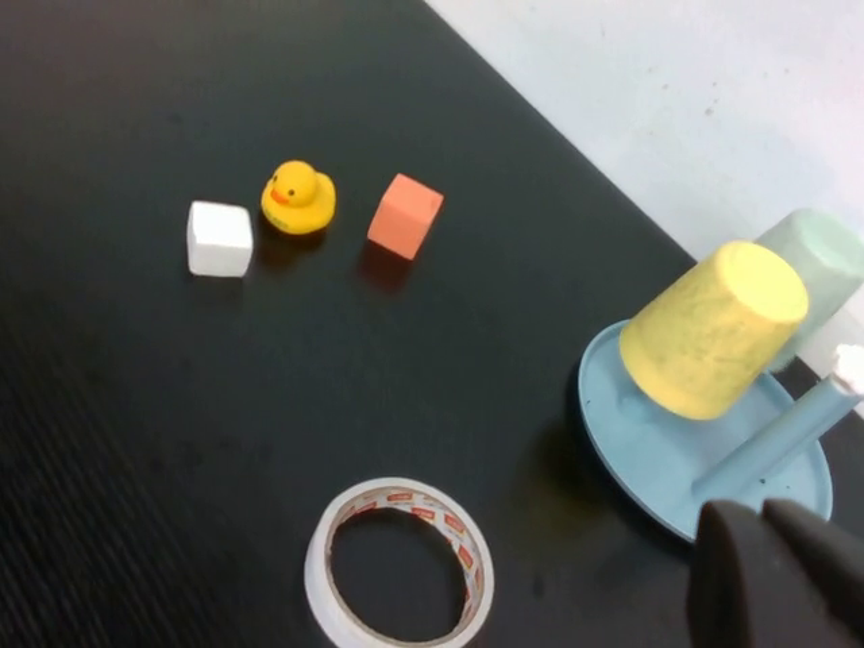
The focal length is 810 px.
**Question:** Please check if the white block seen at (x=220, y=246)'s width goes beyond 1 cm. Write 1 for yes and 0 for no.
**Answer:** 1

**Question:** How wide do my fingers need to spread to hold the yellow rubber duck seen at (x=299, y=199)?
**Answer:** Something like 4.4 cm.

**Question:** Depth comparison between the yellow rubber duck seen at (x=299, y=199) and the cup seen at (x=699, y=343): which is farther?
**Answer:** The yellow rubber duck.

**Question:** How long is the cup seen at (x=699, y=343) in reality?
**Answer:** Somewhere around 9.7 cm.

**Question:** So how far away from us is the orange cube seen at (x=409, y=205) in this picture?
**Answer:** Roughly 51.0 cm from the viewpoint.

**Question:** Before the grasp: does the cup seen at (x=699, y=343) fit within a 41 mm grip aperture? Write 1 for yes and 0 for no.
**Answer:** 0

